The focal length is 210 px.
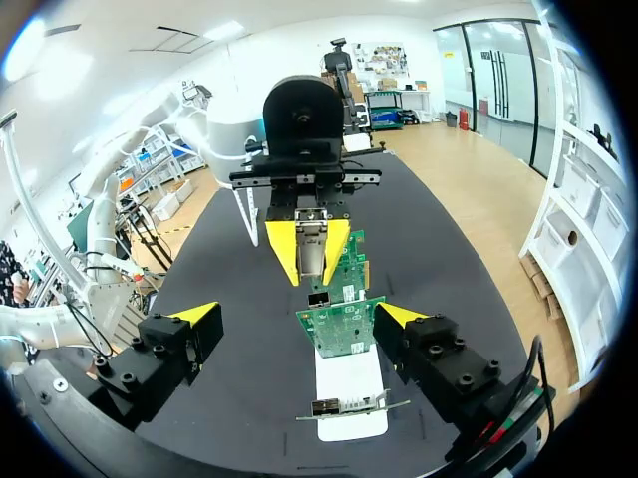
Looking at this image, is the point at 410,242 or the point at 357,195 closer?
the point at 410,242

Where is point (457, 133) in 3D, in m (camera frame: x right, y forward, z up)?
(2.629, 2.641, 1.696)

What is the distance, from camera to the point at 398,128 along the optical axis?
3156 mm

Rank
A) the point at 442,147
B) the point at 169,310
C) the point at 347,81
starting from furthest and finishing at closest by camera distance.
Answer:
the point at 442,147, the point at 347,81, the point at 169,310

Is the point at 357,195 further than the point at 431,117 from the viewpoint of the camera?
No

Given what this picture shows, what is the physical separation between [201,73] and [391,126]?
3623mm

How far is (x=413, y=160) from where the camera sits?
2141 mm

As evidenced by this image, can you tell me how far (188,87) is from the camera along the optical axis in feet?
9.472

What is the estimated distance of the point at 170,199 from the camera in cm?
271.5

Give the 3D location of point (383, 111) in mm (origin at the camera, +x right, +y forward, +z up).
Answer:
(1361, 3047, 2105)

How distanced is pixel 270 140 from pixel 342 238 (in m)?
0.106

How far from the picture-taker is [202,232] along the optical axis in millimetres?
552

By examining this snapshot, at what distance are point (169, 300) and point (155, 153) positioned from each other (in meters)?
5.223

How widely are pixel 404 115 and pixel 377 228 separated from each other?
389.2 centimetres

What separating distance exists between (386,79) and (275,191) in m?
4.216

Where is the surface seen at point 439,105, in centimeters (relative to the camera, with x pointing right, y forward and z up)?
(284.9, 318.7, 269.9)

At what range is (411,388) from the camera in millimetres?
175

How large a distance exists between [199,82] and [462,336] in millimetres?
4549

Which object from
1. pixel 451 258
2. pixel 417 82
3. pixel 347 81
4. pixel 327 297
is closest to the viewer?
pixel 327 297

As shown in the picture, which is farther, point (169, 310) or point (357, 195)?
point (357, 195)

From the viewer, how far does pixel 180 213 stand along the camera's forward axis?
2.655 meters

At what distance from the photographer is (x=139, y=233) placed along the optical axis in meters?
1.303

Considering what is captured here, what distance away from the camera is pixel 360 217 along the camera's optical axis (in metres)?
0.445
